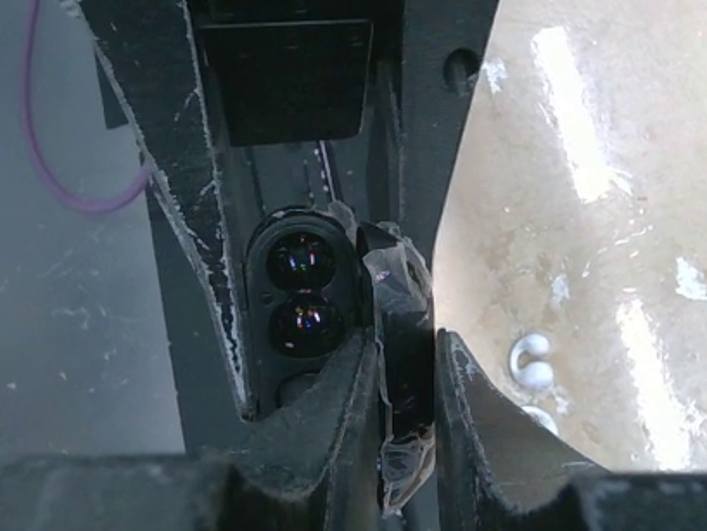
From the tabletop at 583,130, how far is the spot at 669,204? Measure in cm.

approx. 6.3 centimeters

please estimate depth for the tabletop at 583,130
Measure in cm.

approx. 37.2 centimeters

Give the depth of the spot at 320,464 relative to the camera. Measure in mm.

approx. 76 millimeters

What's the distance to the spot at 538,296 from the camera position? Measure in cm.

approx. 36.4 centimeters

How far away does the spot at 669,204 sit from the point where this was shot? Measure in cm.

approx. 35.5 centimeters

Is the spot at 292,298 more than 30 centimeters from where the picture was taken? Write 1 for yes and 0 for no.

0

